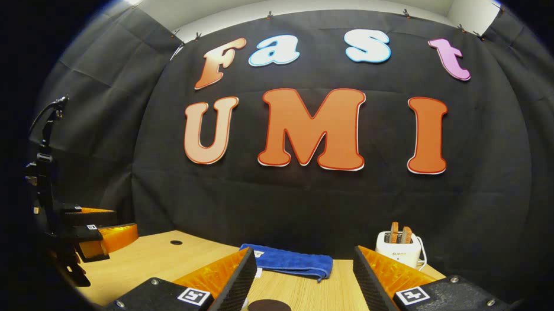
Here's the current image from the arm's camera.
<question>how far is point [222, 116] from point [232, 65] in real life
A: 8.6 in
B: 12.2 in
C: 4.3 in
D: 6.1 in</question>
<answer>B</answer>
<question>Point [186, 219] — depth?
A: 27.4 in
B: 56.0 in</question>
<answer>A</answer>
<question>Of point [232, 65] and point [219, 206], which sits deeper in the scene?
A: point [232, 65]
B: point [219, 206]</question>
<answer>A</answer>
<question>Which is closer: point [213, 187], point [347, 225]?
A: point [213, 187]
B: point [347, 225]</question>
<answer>B</answer>
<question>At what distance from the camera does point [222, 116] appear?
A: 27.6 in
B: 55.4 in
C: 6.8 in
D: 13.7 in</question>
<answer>A</answer>
